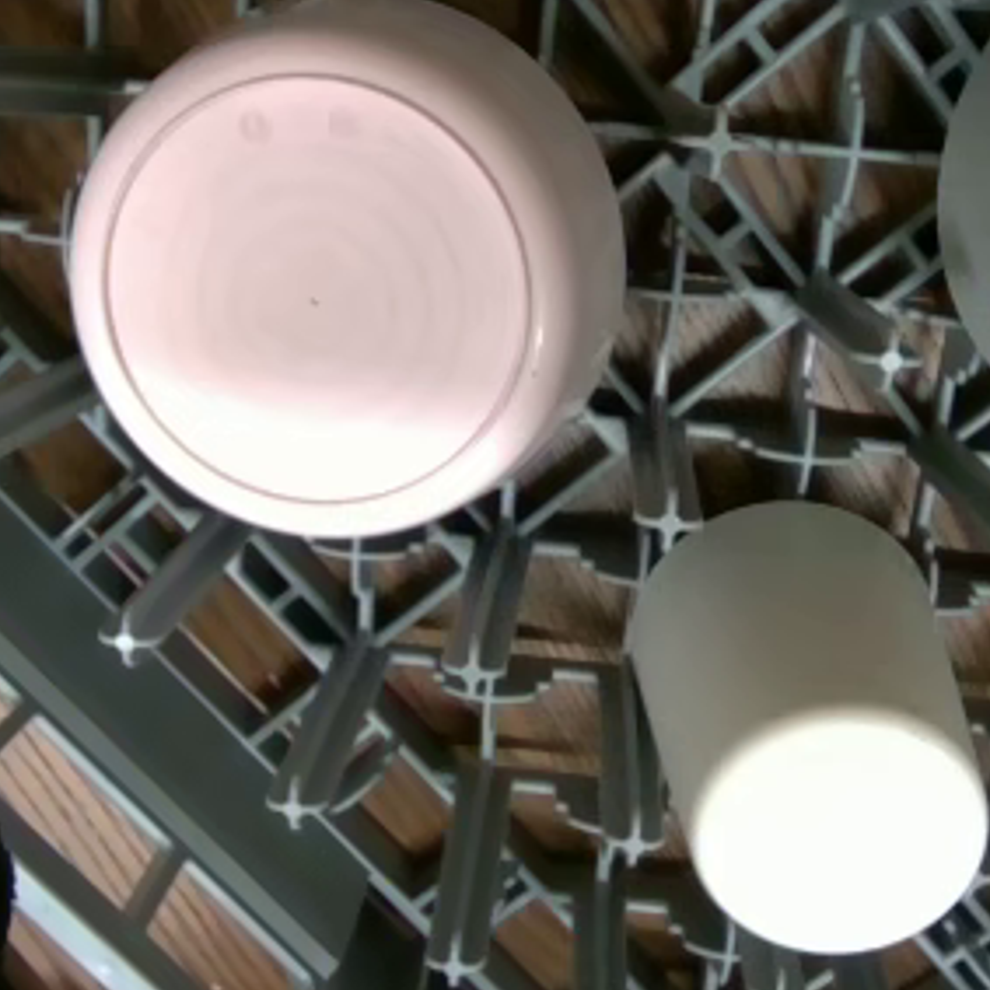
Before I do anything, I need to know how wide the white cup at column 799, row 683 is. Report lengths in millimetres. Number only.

61

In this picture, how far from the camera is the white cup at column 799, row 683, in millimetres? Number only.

216

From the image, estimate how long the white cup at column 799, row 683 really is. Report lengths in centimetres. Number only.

10.2

